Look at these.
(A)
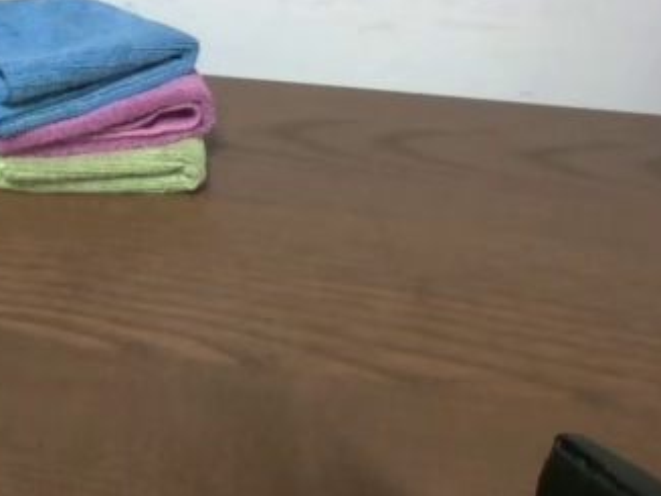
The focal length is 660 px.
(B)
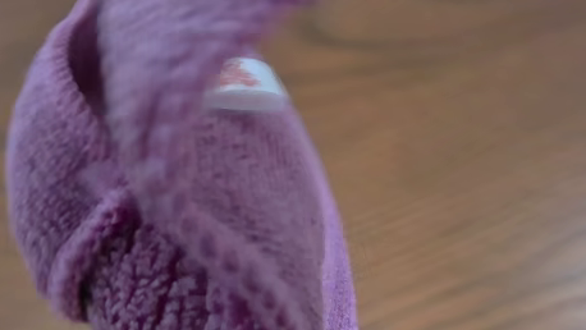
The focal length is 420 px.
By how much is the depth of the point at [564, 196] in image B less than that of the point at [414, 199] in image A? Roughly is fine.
17 cm
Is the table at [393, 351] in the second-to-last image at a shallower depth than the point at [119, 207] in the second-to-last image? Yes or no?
Yes
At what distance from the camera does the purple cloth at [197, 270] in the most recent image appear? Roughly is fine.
Approx. 8 cm
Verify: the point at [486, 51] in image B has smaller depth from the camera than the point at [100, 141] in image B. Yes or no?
No
